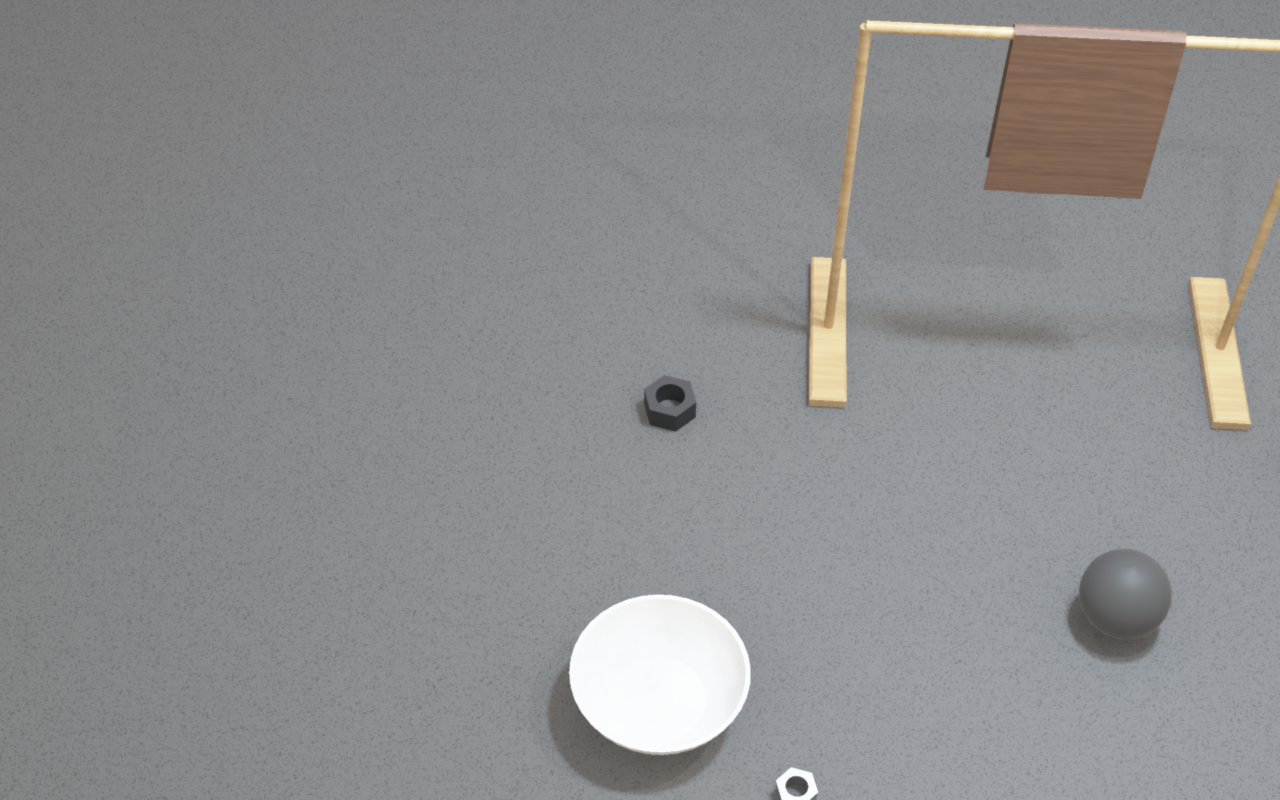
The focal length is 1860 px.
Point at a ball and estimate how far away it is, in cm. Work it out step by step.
Pixel: (1125, 593)
Opposite edges: (1079, 593), (1171, 593)
Size in the image = 1171 - 1079 = 92 px
Actual size ~ 6.5 cm
Distance from the camera = focal length * actual size / size in the image = 1860 * 6.5 / 92 = 131.4 cm
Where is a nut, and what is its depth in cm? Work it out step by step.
Pixel: (670, 392)
Opposite edges: (670, 376), (670, 430)
Size in the image = 430 - 376 = 54 px
Actual size ~ 4.6 cm
Distance from the camera = focal length * actual size / size in the image = 1860 * 4.6 / 54 = 158.4 cm
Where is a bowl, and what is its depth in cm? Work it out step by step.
Pixel: (659, 674)
Opposite edges: (600, 614), (719, 733)
Size in the image = sqrt((719 - 600)**2 + (733 - 614)**2) = 168 px
Actual size ~ 12.2 cm
Distance from the camera = focal length * actual size / size in the image = 1860 * 12.2 / 168 = 135.1 cm
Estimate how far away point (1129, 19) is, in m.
1.839
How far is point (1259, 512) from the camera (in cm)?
146.3
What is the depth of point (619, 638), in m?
1.364
